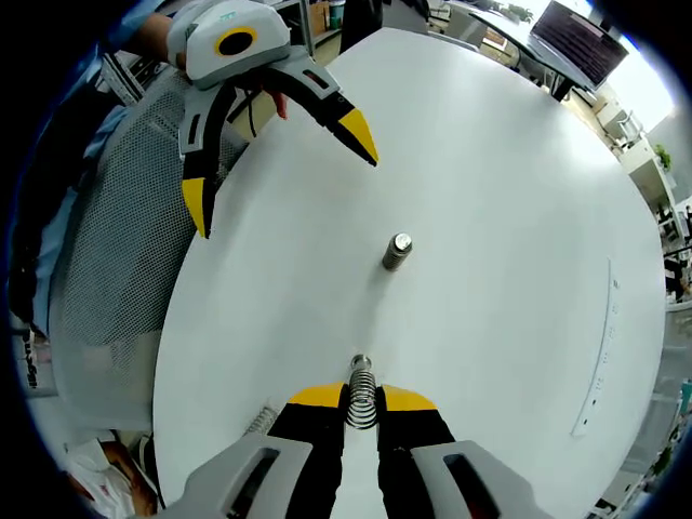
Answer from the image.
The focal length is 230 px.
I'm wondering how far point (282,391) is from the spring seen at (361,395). I'd say 12 cm.
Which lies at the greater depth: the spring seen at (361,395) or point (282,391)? Point (282,391) is deeper.
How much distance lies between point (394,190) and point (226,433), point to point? They're about 31 cm apart.
